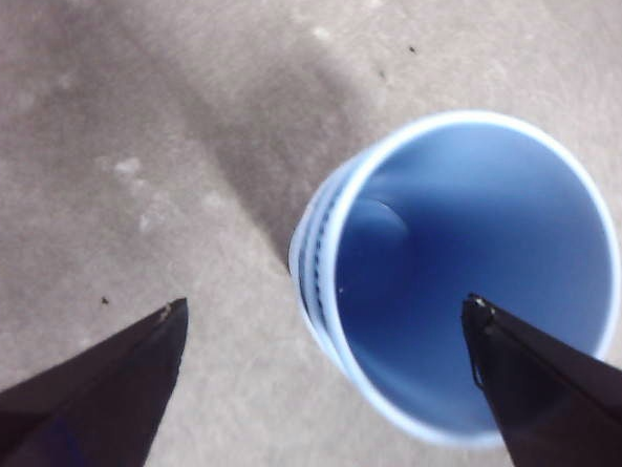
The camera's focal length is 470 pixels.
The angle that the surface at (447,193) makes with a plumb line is 0°.
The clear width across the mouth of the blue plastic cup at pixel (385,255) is 8 cm.
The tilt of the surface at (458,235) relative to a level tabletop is 90°.
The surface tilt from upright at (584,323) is 12°.
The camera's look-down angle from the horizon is 79°.
